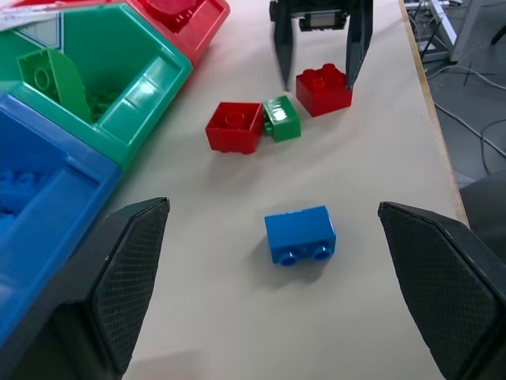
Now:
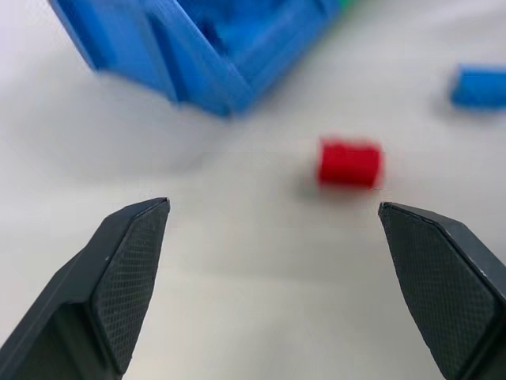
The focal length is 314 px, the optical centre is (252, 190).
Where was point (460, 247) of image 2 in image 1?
on the gripper
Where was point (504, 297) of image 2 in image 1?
on the gripper
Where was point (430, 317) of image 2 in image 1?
on the gripper
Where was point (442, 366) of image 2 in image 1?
on the gripper
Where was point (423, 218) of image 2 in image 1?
on the gripper
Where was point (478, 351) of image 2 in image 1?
on the gripper
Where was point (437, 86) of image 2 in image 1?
[248, 226]
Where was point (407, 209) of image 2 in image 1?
on the gripper
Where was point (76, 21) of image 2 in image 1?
out of view
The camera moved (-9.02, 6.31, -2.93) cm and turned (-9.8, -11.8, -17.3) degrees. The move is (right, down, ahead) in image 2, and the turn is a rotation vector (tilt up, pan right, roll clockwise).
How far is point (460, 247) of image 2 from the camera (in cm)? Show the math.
In image 1: it moves with the camera, so can't triangulate
Depth ≈ 6.7 cm
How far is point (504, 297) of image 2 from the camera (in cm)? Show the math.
In image 1: it moves with the camera, so can't triangulate
Depth ≈ 5.6 cm
